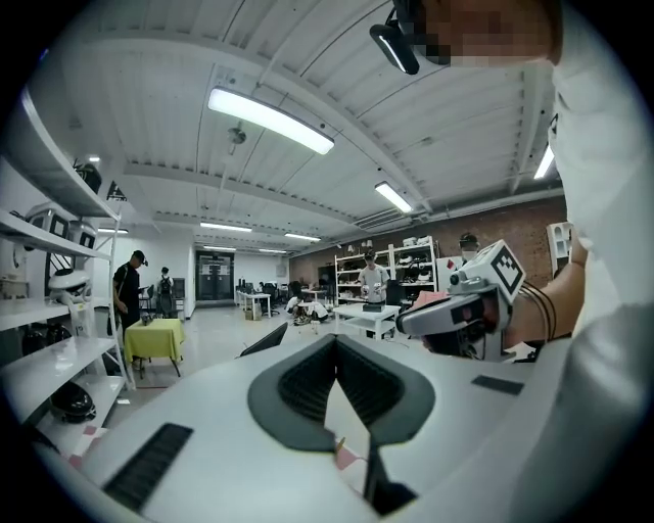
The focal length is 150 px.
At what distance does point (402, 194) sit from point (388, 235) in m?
1.552

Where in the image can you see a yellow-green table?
[154,337]

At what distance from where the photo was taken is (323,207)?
3.521 meters

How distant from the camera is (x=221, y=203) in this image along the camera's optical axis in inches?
112.36

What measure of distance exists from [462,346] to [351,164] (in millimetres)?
2534

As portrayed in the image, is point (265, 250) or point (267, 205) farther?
point (265, 250)

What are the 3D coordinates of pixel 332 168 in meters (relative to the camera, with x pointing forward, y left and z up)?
(2.195, -0.035, 1.453)

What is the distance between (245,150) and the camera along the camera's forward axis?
1.645 m

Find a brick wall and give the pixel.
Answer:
[526, 230]

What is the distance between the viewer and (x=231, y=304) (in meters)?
5.219

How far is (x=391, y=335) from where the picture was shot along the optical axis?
9.215ft

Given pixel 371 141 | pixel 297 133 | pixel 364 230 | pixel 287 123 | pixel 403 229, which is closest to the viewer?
pixel 287 123

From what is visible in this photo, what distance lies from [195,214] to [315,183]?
10.338 feet

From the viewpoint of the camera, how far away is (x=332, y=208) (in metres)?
3.650

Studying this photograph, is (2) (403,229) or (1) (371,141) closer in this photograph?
(1) (371,141)

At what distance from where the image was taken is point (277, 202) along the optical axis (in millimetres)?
2767

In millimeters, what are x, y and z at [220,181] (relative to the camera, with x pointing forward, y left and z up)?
(2046, 1806, 1306)

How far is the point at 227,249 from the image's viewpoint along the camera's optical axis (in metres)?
5.022

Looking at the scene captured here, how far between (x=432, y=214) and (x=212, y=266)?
709.1 cm
